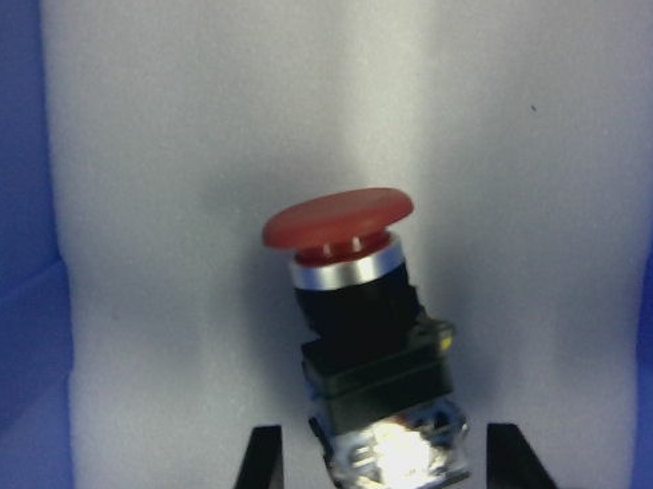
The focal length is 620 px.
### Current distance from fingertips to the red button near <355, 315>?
around 3.8 centimetres

